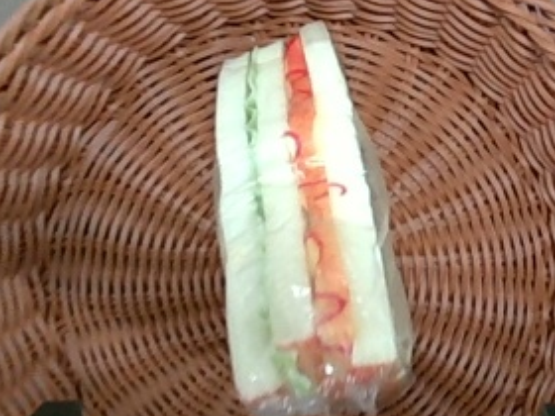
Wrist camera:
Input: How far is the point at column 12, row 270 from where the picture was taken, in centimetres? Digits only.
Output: 33.2
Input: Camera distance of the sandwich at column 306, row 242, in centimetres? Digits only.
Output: 23.7
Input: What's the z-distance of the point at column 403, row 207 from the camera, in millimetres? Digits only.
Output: 320
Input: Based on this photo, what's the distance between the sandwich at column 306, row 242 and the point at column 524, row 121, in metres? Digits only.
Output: 0.131
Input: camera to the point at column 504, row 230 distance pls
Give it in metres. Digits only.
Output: 0.322
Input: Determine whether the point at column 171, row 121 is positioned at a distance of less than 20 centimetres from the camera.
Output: no
